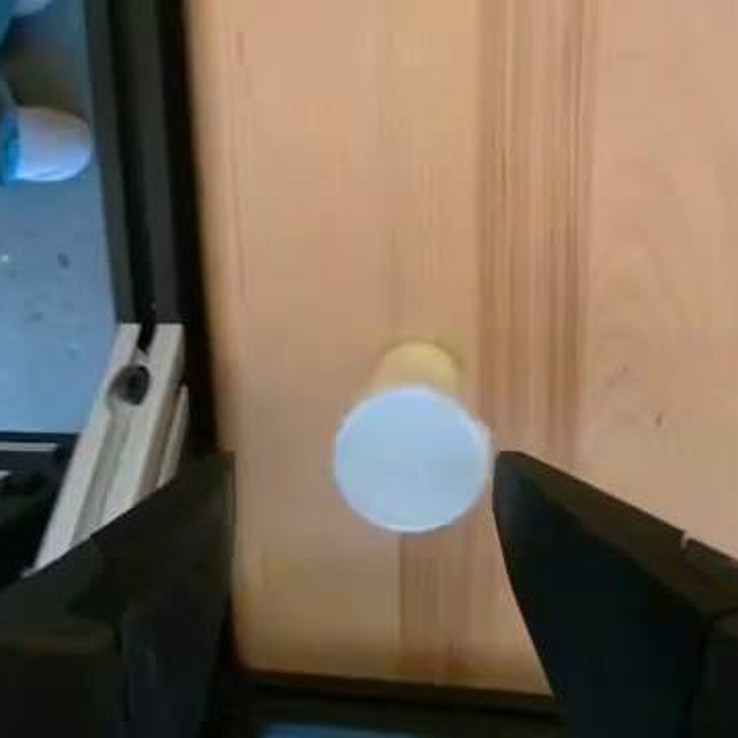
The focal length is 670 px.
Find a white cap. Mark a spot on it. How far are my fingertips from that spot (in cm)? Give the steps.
Where the fingertips would meet: pixel (385, 479), depth ≈ 10.9 cm
White cap: pixel (411, 456), depth ≈ 11.2 cm
Ahead = object depth - fingertip depth = 11.2 - 10.9 = 0.3 cm
Right of the fingertips ≈ 0.5 cm
Down from the fingertips ≈ -0.3 cm
Total distance = √(ahead² + right² + down²) = √(0.3² + 0.5² + (-0.3)²) = 0.7 cm
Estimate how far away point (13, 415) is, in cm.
111.1
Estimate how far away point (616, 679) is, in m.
0.078
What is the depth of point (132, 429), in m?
0.170
